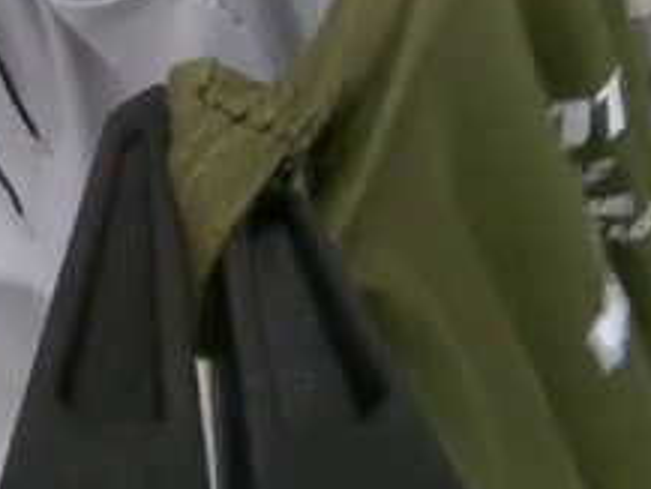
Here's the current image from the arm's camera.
I'd like the distance from the camera to pixel [13, 178]. About 24.3 in from the camera.
Is pixel [4, 196] more distant from the camera than 60 in? True or false? False
Which sits further from the lens, pixel [19, 124] or pixel [118, 13]? Pixel [19, 124] sits farther back.
Tell me if pixel [40, 40] is nearer to the camera than 13 in. True or false? False
How far is pixel [13, 178] located from pixel [40, 40]? I'd say 4.5 in.
